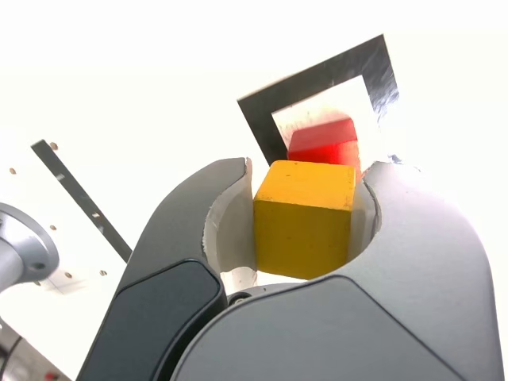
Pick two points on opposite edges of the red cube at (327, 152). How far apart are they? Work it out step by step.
Physical size ≈ 3.8 cm
Edges: (288, 157), (357, 149)
Apparent size = √((357 − 288)² + (157 − 149)²) = 69 px
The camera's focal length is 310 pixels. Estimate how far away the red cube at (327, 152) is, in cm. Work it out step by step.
Distance = focal length × physical size / apparent size = 310 × 3.8 / 69 = 17.1 cm
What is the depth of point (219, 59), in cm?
20.1
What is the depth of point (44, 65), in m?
0.229
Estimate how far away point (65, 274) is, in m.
0.358
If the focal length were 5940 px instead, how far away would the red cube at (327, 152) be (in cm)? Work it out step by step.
Distance = focal length × physical size / apparent size = 5940 × 3.8 / 69 = 327.1 cm
